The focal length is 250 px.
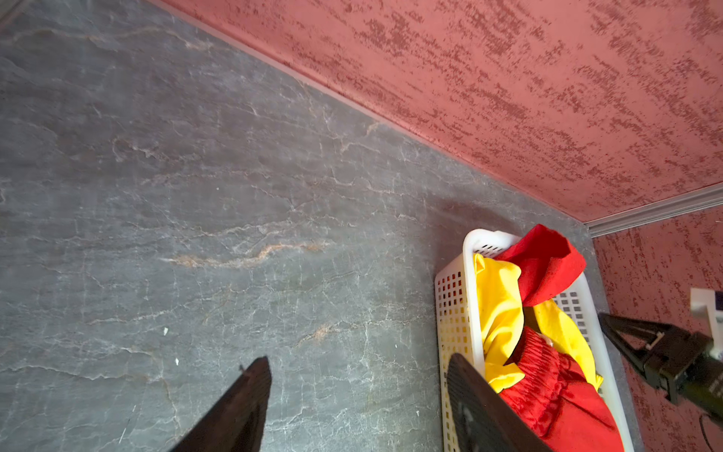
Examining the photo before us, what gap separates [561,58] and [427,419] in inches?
19.80

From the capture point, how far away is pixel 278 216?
330mm

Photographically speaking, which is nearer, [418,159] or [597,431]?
[597,431]

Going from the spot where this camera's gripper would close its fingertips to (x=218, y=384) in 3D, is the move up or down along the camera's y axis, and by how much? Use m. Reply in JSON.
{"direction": "down", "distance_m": 0.097}

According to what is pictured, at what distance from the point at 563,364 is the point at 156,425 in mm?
443

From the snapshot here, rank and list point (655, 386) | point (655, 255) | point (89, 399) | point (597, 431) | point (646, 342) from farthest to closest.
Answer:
point (655, 255) → point (646, 342) → point (655, 386) → point (597, 431) → point (89, 399)

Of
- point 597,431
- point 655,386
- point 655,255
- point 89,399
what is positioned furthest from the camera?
point 655,255

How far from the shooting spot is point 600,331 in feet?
1.241

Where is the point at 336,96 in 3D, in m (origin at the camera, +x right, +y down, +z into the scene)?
(-0.038, -0.208, 0.442)

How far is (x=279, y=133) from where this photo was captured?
1.212 feet

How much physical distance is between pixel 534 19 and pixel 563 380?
0.423 meters

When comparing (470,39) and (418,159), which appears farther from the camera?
(418,159)

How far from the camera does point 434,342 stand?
37.4cm

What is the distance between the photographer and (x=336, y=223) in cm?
36.4

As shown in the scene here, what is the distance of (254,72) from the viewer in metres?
0.384

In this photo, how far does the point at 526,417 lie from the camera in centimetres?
28.0

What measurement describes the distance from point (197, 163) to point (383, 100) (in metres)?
0.325

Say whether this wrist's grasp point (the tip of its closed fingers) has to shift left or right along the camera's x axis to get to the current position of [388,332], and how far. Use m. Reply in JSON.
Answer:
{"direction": "right", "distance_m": 0.041}

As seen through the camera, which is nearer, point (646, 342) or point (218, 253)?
point (218, 253)

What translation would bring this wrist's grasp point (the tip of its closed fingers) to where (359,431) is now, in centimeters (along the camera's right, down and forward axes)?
(0.2, 17.2, 19.9)

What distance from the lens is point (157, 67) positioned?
0.323 metres

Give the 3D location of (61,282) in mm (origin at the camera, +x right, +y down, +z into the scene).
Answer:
(-264, 48, 226)

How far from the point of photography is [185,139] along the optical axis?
1.016 ft

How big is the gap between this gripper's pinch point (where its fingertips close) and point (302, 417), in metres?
0.236

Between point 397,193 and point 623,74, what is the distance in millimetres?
361

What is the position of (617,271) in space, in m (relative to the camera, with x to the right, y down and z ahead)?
(0.683, 0.117, 0.671)

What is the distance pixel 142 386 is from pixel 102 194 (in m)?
0.180
